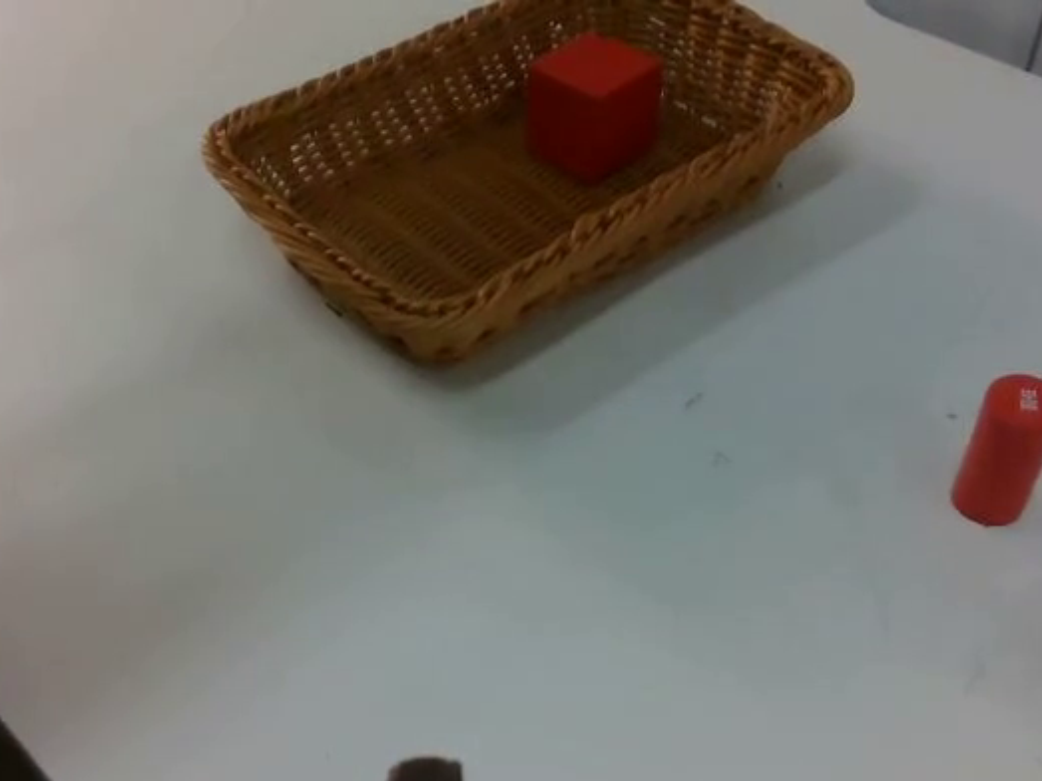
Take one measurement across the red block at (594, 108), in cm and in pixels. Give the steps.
True span ~ 6.6 cm
Endpoints: (528, 108), (658, 108)
Apparent span = 658 - 528 = 130 px
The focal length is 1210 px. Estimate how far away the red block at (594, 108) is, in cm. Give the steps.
Depth = focal length * true span / apparent span = 1210 * 6.6 / 130 = 61.4 cm
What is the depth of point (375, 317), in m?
0.519
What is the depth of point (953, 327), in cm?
56.9
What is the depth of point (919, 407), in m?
0.536
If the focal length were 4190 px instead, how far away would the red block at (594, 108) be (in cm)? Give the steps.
Depth = focal length * true span / apparent span = 4190 * 6.6 / 130 = 212.7 cm
